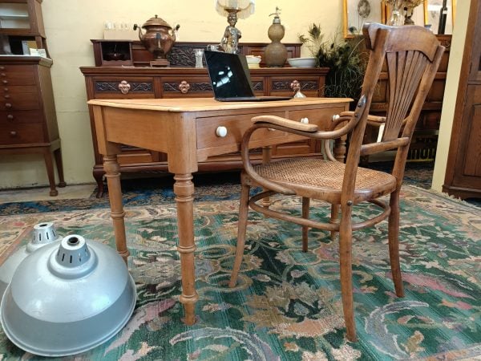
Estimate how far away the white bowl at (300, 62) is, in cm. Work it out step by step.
Opposite edges: (288, 62), (316, 61)
Physical size ~ 24.5 cm
Size in the image = sqrt((316 - 288)**2 + (62 - 61)**2) = 28 px
Focal length ~ 340 px
Depth = focal length * physical size / size in the image = 340 * 24.5 / 28 = 297.5 cm
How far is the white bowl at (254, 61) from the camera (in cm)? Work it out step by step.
Opposite edges: (246, 59), (261, 59)
Physical size ~ 12.9 cm
Size in the image = 261 - 246 = 15 px
Depth = focal length * physical size / size in the image = 340 * 12.9 / 15 = 292.4 cm
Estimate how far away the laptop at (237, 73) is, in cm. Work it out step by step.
Opposite edges: (213, 97), (291, 97)
Physical size ~ 34.1 cm
Size in the image = 291 - 213 = 78 px
Depth = focal length * physical size / size in the image = 340 * 34.1 / 78 = 148.6 cm
